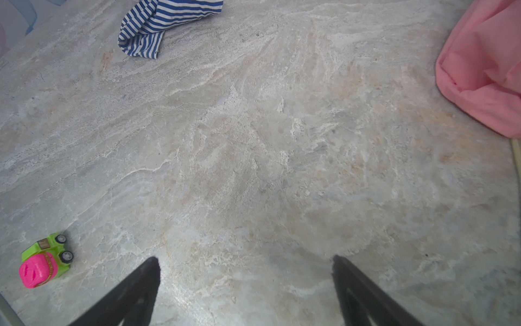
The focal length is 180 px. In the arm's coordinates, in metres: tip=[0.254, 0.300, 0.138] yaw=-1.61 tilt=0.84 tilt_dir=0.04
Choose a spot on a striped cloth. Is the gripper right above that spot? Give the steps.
Striped cloth: at (152, 16)
Where the gripper would land: (255, 250)
Offset right in the picture: about -0.167 m
Offset up in the picture: about 0.342 m
Picture right, in the arm's axes = (cos(yaw), sin(yaw)) = (cos(-1.61), sin(-1.61)) = (-0.039, -0.999)
Picture up, in the arm's axes = (-sin(yaw), cos(yaw)) = (0.999, -0.039)
Move = offset right * picture right + offset up * picture up = -0.167 * (-0.039, -0.999) + 0.342 * (0.999, -0.039) = (0.348, 0.153) m
Target = tip + move = (0.254, 0.300) + (0.348, 0.153) = (0.602, 0.453) m
Length of the move = sqrt(0.348^2 + 0.153^2) = 0.380 m
Lined up (within 0.02 m)? 0.380 >= 0.02, so no
